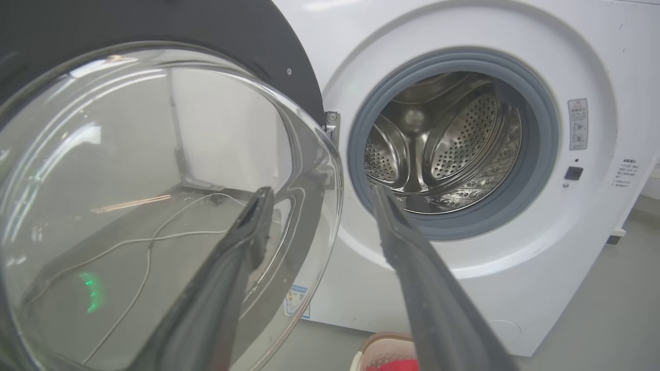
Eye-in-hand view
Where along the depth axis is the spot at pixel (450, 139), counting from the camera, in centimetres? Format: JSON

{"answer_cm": 77.2}

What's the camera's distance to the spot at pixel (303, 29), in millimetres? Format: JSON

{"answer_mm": 373}

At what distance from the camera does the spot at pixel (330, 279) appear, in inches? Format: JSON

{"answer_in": 22.2}

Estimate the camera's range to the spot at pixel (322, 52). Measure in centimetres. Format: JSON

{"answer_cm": 38.3}

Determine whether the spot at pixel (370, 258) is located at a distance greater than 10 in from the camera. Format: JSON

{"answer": true}

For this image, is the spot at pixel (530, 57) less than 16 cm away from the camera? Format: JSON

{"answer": false}

